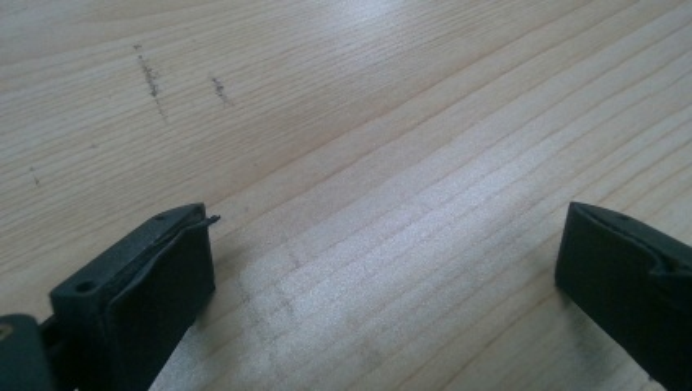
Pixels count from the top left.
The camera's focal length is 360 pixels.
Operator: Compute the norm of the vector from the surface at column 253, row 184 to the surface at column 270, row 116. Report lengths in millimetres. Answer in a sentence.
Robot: My estimate is 27 millimeters.
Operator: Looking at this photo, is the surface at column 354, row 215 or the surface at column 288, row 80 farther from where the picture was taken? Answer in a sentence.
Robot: The surface at column 288, row 80 is further away.
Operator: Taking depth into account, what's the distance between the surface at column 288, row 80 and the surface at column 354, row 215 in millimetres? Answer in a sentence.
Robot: That's roughly 59 millimeters.
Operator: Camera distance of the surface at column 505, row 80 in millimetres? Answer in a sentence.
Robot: It's about 130 millimeters away.
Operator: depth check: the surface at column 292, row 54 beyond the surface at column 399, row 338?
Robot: yep
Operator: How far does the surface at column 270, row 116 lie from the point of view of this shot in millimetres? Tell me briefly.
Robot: 121 millimeters from the camera.
